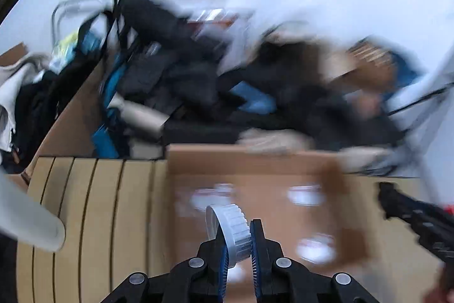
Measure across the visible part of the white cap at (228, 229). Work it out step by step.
True size ≈ 3.7 cm
Edge pixels: (212, 204), (246, 257)
Size in the image = √((246 − 212)² + (257 − 204)²) = 63 px
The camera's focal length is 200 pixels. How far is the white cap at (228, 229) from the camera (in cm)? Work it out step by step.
Distance = focal length × true size ÷ size in the image = 200 × 3.7 ÷ 63 = 11.7 cm
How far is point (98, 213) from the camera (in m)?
0.24
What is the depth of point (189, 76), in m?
0.35
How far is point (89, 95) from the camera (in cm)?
38.2
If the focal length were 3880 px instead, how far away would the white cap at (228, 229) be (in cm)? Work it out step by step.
Distance = focal length × true size ÷ size in the image = 3880 × 3.7 ÷ 63 = 227.9 cm
